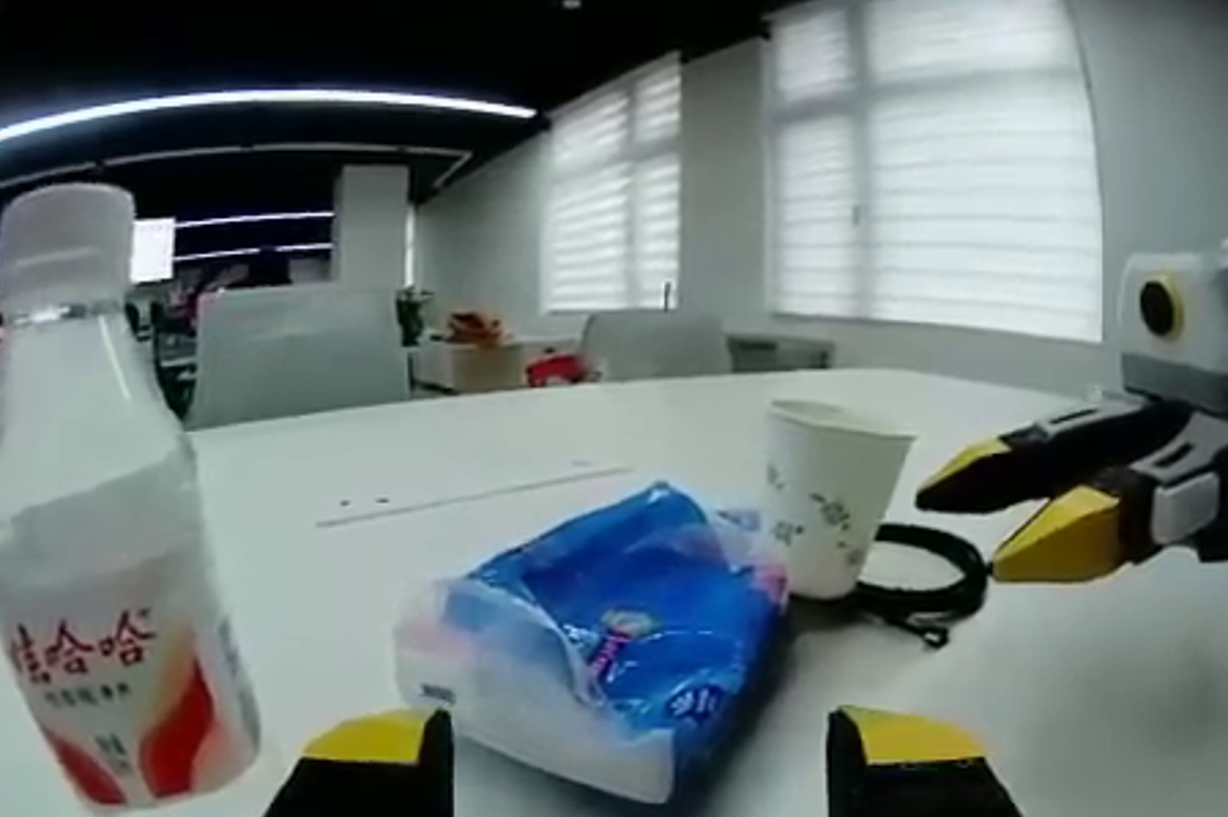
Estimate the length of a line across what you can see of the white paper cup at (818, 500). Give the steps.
Real size ≈ 5.6 cm
Edges: (766, 482), (879, 523)
Apparent size = √((879 - 766)² + (523 - 482)²) = 120 px
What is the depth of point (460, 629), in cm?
15.4
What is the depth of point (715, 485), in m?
0.505
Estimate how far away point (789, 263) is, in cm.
279.9
